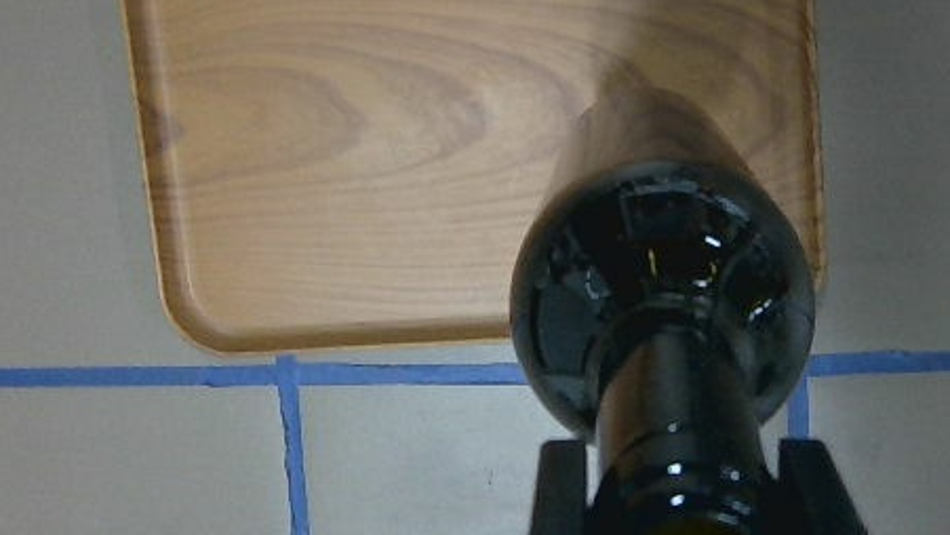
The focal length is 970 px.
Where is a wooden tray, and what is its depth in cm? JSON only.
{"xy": [373, 41], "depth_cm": 44.5}
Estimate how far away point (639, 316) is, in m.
0.195
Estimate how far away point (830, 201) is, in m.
0.445
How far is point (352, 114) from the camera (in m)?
0.451
